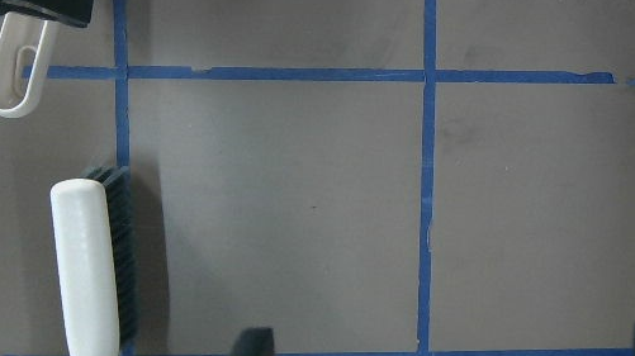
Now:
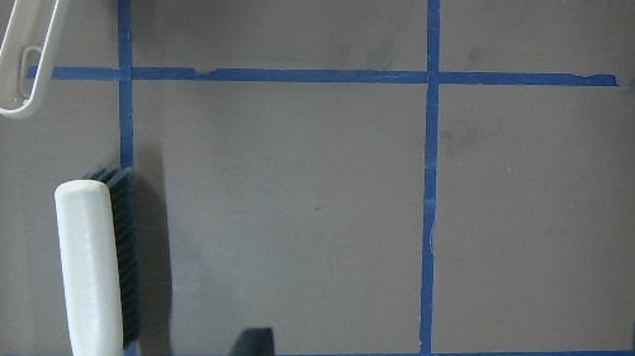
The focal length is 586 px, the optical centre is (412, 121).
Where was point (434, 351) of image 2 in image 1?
[431, 349]
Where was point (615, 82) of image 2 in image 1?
[612, 80]
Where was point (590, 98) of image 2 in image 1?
[587, 95]
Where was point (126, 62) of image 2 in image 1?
[121, 61]
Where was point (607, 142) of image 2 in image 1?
[605, 140]
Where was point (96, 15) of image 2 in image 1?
[92, 14]
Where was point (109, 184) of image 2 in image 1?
[105, 183]
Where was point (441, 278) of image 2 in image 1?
[439, 276]
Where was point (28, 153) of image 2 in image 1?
[24, 153]
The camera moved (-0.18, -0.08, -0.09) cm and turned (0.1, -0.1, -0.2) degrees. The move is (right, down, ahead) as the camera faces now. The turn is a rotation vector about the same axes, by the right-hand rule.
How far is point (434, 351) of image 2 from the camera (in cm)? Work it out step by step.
Same point in image 1: (431, 349)
Lens distortion: small
Corrected for the turn = (431, 349) rotated by (-0.1, 0.1, 0.2) degrees = (431, 350)
Shift in x = 431 - 434 = -3 px, too small to triangulate
Depth ≈ 49.7 cm
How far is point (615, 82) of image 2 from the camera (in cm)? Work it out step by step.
Same point in image 1: (612, 80)
Lens distortion: small
Corrected for the turn = (612, 80) rotated by (-0.1, 0.1, 0.2) degrees = (613, 82)
Shift in x = 613 - 615 = -2 px, too small to triangulate
Depth ≈ 48.5 cm
